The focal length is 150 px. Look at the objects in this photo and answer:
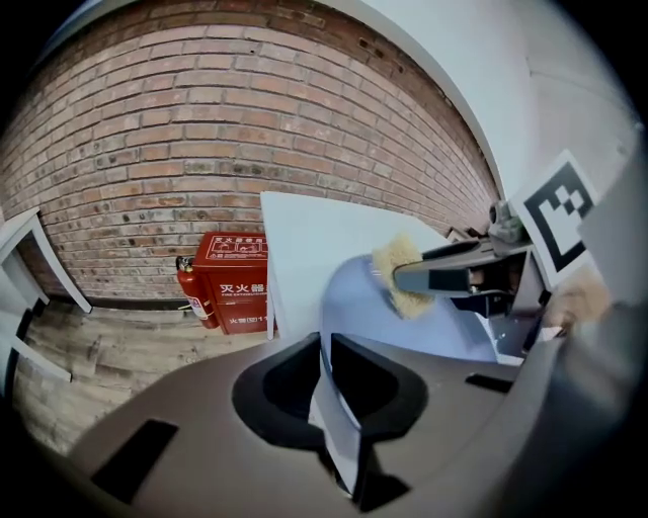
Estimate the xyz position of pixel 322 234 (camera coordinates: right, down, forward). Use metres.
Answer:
(-0.001, -0.052, 0.315)

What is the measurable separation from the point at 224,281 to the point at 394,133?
3.123 ft

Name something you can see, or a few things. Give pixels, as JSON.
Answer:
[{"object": "plate", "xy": [405, 329]}]

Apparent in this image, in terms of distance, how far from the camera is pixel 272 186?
0.542 m

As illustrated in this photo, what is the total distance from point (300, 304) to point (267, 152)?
1.774 ft

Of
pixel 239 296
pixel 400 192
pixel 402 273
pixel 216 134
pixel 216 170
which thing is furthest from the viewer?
pixel 400 192

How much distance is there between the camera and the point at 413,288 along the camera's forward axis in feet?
0.467

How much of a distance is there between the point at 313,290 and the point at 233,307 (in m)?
0.605

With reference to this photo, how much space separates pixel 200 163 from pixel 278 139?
0.928 feet

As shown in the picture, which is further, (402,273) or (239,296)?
(239,296)

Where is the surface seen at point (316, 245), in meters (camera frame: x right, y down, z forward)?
(-0.012, -0.025, 0.275)

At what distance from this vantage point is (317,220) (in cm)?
36.7

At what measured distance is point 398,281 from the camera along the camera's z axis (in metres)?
0.158

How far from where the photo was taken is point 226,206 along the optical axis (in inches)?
20.63

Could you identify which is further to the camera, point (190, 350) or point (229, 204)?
point (190, 350)

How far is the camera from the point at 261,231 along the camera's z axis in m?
0.646

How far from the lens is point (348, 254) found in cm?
28.2

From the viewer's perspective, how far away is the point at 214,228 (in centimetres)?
55.4
